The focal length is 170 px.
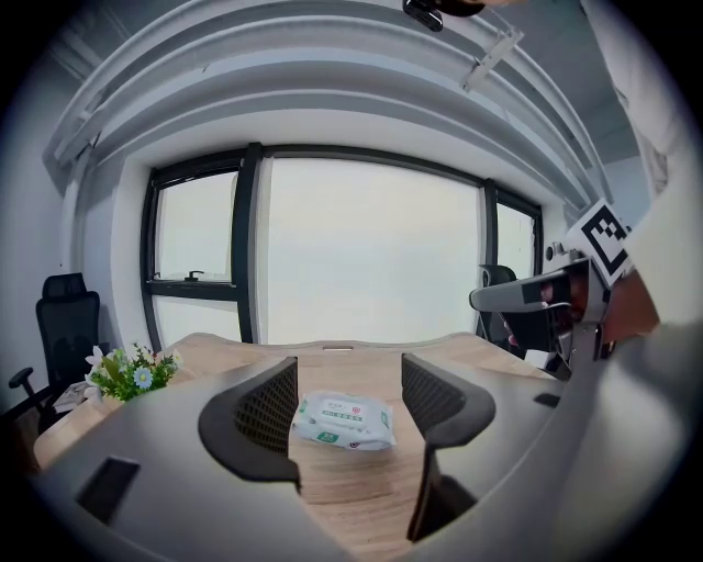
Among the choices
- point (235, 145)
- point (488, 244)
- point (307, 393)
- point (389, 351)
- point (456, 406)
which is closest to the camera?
point (456, 406)

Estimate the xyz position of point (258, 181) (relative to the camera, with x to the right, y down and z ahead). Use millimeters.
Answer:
(-546, -574, 826)

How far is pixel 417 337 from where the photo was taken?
3.592 feet

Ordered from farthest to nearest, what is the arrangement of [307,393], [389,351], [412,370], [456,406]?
[389,351]
[307,393]
[412,370]
[456,406]

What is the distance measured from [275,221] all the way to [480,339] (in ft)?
4.167

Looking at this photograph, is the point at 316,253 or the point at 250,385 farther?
the point at 316,253

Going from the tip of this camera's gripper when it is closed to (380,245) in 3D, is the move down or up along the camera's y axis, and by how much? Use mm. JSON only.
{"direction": "up", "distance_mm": 256}

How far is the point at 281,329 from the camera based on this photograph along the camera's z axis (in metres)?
0.984

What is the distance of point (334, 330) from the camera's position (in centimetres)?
101.5

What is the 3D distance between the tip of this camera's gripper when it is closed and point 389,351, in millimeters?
565

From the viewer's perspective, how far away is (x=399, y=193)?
38.23 inches

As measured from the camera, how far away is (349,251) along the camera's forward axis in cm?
97.5

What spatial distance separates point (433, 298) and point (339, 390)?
0.923m

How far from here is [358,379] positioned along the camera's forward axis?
447 mm

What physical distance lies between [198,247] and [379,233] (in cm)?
117.9

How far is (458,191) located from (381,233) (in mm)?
718

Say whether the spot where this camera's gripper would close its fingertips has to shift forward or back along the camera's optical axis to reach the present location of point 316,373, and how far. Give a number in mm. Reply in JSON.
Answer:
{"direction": "forward", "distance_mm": 352}

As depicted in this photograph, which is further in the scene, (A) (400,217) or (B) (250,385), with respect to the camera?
(A) (400,217)

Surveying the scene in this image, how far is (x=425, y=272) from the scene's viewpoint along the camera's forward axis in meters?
1.050

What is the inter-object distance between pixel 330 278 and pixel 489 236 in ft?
3.979

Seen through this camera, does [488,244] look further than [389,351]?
Yes

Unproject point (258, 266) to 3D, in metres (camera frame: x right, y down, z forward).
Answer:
(-0.555, -0.074, 0.921)

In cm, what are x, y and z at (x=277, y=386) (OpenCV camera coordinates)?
(-3.3, 4.9, 6.3)

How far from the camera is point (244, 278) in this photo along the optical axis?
82.2cm

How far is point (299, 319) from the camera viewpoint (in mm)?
987

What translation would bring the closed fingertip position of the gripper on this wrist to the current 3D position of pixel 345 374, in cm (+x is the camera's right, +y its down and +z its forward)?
(-2.5, 24.3, 35.6)

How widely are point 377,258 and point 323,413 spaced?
2.793ft
